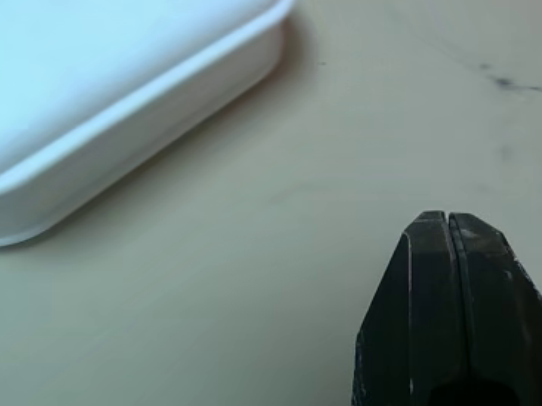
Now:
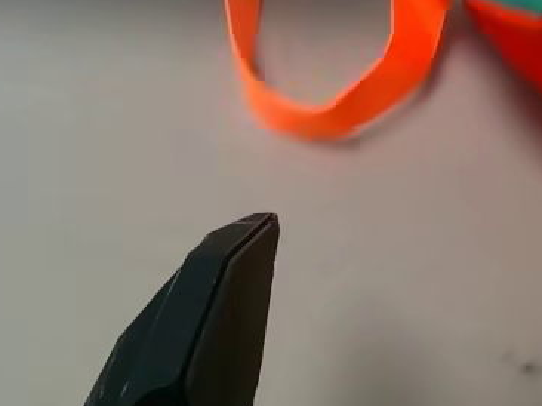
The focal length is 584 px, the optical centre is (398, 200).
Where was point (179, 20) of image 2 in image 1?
out of view
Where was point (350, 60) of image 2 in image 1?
out of view
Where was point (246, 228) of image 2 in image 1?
on the gripper
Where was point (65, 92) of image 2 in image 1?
out of view
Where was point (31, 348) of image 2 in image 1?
out of view
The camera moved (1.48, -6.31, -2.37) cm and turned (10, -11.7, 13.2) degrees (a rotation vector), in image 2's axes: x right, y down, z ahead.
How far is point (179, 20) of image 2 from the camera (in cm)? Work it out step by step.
Same point in image 1: out of view, so can't triangulate
Depth by eye ≈ 24.9 cm
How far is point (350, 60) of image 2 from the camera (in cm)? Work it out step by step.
Same point in image 1: out of view, so can't triangulate
Depth by eye ≈ 23.9 cm
